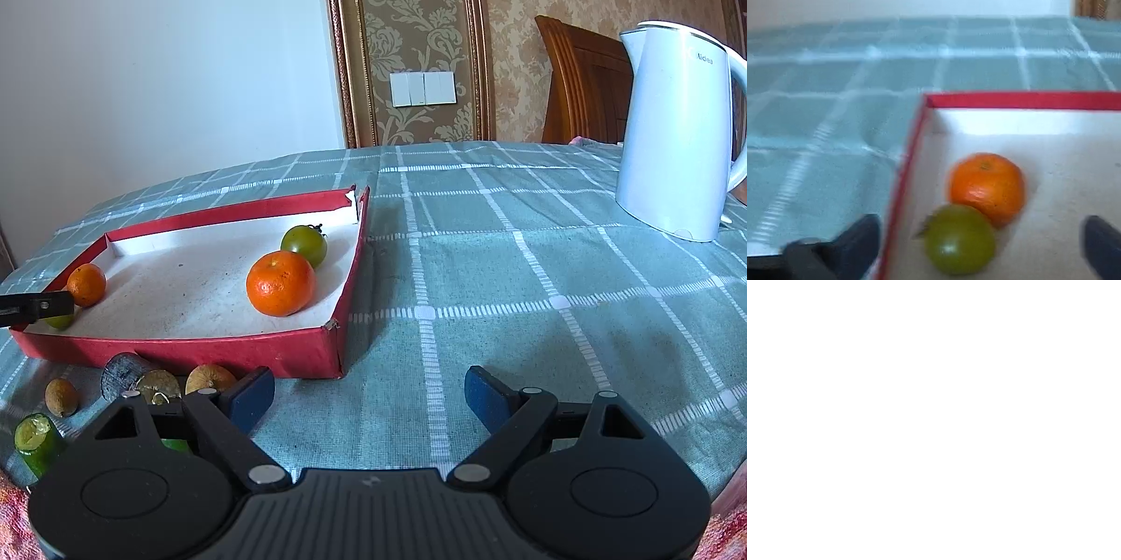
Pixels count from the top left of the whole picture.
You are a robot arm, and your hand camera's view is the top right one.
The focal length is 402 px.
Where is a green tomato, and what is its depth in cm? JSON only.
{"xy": [961, 241], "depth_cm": 17.8}
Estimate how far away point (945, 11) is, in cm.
84.2
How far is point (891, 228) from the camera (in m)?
0.19
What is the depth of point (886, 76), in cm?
41.4
